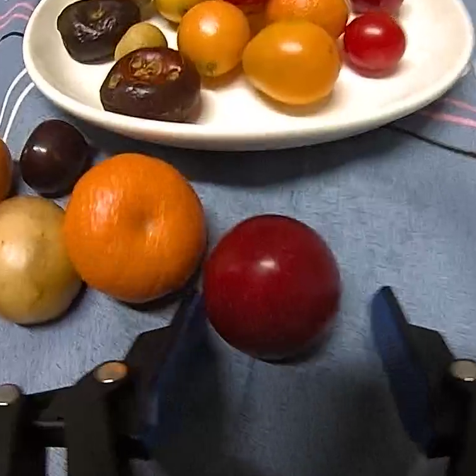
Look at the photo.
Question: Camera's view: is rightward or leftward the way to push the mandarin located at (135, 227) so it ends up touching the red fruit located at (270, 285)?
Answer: Rightward.

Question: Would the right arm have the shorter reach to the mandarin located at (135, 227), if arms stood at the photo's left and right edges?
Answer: No.

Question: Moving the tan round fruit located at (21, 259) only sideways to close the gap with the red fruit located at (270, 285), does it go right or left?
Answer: Right.

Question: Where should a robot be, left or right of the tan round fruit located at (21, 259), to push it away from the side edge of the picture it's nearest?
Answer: Left.

